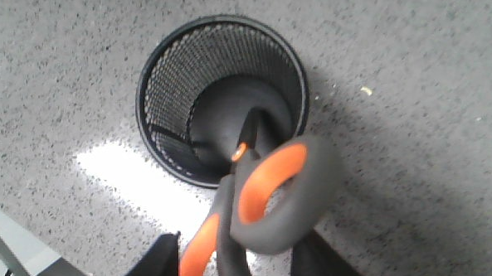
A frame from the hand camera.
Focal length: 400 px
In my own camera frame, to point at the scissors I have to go up.
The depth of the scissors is 3.9 inches.
